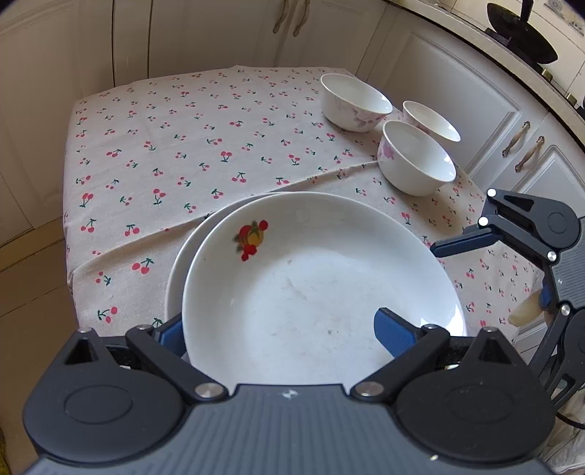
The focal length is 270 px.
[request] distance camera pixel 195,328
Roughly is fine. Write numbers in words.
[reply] Twelve centimetres
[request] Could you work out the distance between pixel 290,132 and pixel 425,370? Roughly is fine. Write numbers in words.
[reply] Thirty-one centimetres
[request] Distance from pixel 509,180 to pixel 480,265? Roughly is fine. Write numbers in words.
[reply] Fifty-five centimetres
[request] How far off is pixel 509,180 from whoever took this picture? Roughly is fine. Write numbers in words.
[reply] Fifty-nine centimetres
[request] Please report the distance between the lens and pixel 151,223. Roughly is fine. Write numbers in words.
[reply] Twenty-one centimetres
